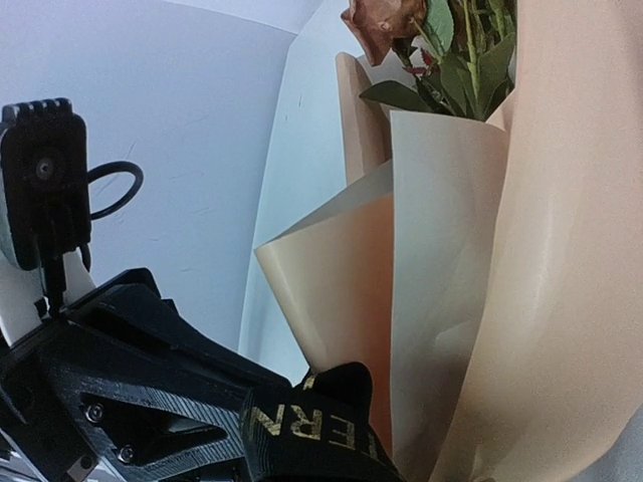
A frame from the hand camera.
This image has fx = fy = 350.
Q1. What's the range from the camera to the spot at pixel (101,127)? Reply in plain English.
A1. The spot at pixel (101,127) sits 52.7 centimeters from the camera.

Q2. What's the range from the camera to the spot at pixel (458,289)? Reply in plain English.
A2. The spot at pixel (458,289) sits 7.9 centimeters from the camera.

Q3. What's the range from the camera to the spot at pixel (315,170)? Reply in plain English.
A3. The spot at pixel (315,170) sits 38.2 centimeters from the camera.

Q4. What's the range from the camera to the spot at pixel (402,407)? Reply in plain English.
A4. The spot at pixel (402,407) sits 8.8 centimeters from the camera.

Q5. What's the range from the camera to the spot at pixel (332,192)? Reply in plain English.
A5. The spot at pixel (332,192) sits 33.2 centimeters from the camera.

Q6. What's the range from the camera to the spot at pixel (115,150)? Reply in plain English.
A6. The spot at pixel (115,150) sits 54.0 centimeters from the camera.

